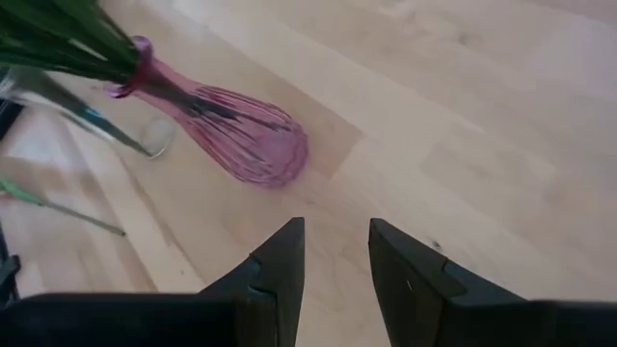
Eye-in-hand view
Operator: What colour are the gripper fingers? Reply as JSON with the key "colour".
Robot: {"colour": "black"}
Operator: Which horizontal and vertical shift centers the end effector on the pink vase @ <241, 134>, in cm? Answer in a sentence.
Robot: I'd say 6cm left and 1cm up.
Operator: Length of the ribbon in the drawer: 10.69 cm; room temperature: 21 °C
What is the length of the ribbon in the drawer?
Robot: 10.69 cm
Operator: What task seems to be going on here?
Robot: Possibly arranging stems in a vase
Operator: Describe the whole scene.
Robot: A ribbed pink glass vase holding green stems or leaves is at the upper left, over a pale wooden surface. A clear glass object is beside it, and a loose green stem is at the left edge. The two fingers of a gripper reach in from the bottom, with nothing between them.
